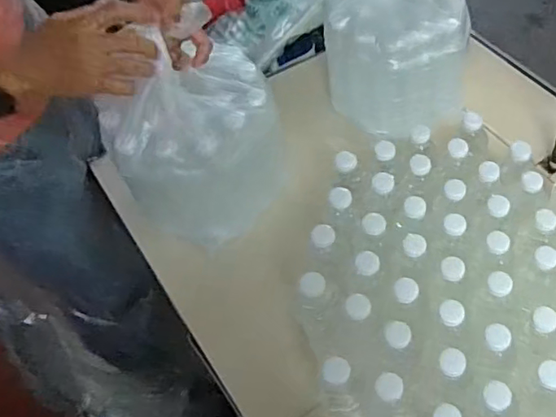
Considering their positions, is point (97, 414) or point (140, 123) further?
point (97, 414)

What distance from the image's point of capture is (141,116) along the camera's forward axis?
2.563 ft

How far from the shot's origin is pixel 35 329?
4.171 ft

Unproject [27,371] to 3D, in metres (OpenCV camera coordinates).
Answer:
(-0.528, 0.364, 1.337)

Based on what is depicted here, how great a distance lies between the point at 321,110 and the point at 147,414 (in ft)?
3.082

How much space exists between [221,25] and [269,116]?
1.820 feet

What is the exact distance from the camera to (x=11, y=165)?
907 millimetres

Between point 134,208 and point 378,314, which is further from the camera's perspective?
point 134,208

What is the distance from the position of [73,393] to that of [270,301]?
29.00 inches

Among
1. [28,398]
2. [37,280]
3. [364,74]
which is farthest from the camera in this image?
[28,398]

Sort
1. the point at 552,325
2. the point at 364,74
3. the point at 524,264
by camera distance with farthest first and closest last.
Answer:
1. the point at 364,74
2. the point at 524,264
3. the point at 552,325

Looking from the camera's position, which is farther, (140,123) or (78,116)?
(78,116)

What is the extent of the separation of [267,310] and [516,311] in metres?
0.442

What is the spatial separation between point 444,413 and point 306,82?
0.824 m

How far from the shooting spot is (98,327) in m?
1.324

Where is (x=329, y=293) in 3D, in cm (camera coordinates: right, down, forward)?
(6.6, 10.2, 63.9)

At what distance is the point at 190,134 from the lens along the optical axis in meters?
0.771

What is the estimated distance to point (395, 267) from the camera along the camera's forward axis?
63.7cm

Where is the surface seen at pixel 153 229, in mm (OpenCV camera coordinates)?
(-166, 32, 833)

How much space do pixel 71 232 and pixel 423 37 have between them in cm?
69.9

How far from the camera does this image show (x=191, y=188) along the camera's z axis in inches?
31.31

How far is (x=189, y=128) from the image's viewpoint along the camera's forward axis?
770 millimetres

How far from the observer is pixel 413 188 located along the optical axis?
0.712m
